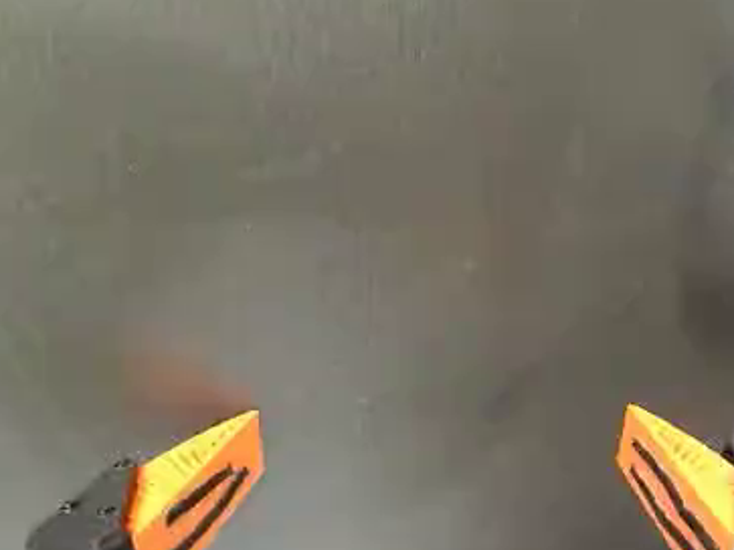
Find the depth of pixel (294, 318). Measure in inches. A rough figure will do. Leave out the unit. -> 7
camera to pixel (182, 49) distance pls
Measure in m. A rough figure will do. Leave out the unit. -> 0.13
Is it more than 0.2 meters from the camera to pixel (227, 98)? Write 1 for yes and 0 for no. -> 0
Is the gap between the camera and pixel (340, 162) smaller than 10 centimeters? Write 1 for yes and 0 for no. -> 0
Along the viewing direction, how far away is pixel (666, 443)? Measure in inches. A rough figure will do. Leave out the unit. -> 5
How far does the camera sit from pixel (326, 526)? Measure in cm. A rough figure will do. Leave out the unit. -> 23
